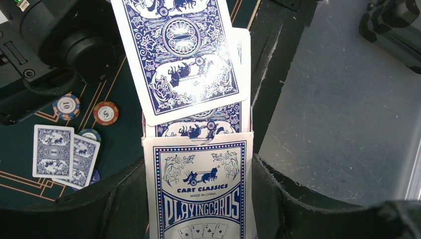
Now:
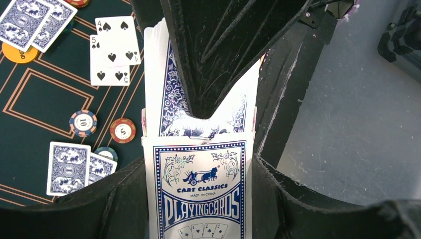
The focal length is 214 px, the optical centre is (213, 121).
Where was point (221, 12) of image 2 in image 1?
moved
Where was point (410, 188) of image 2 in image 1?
[396, 167]
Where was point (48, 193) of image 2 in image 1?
[34, 175]
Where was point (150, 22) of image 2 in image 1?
moved
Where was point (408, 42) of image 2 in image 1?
[385, 20]
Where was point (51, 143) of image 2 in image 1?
[36, 126]
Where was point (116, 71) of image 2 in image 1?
hidden
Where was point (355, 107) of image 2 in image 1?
[338, 88]
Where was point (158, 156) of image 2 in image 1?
moved
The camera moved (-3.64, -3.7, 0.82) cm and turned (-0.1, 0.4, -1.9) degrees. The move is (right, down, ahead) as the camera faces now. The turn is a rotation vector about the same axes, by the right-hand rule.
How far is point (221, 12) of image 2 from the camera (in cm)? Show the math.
In image 1: it moved, so can't triangulate
Depth ~ 8.6 cm
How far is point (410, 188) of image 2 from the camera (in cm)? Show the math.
In image 1: (396, 167)
Lens distortion: small
Without the rotation = (396, 167) rotated by (0.1, -0.4, 1.9) degrees = (392, 172)
Parallax in x = 392 - 410 = -18 px
Pixels from centre = 392 - 213 = 179 px
Depth = (focal length * move right - pixels from centre * move ahead) / parallax = (214 * (-3.64) - 179 * 0.82) / (-18) = (-778.96 - 146.78) / (-18) = -925.74 / (-18) = 51.4 cm
